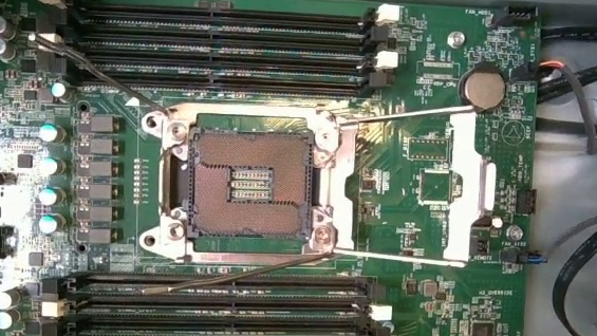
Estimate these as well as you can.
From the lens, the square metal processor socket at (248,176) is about 20.1cm away.
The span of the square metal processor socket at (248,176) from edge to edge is 5.8cm.
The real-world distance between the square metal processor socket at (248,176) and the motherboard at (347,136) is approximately 5.0cm.
